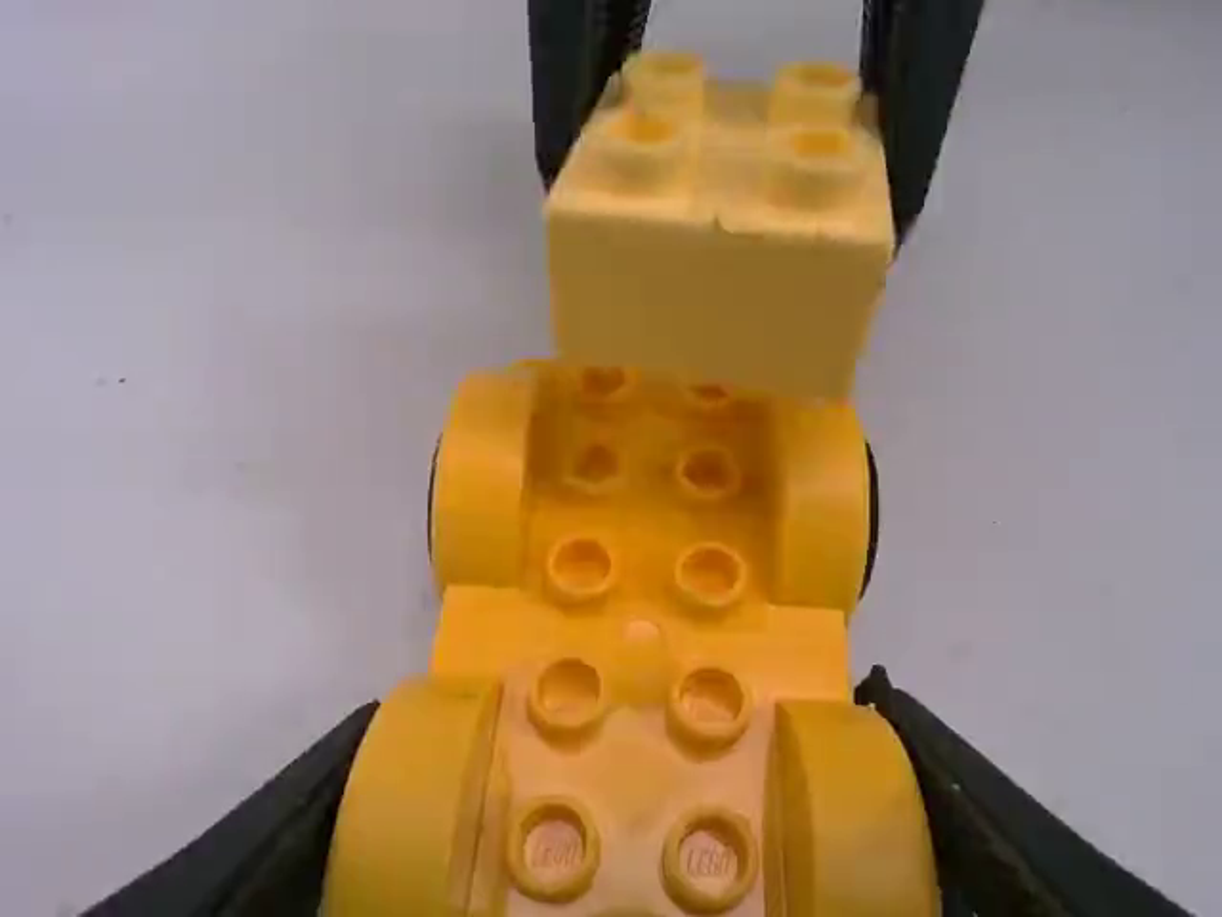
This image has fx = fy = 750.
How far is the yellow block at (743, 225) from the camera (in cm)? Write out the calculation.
Physical span: about 3.1 cm
Edge pixels: (546, 212), (893, 235)
Span in pixels = sqrt((893 - 546)^2 + (235 - 212)^2) = 348 px
Distance = focal length * physical span / span in pixels = 750 * 3.1 / 348 = 6.7 cm
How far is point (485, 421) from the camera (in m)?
0.096
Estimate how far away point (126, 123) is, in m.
0.195
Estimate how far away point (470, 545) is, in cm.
9.4
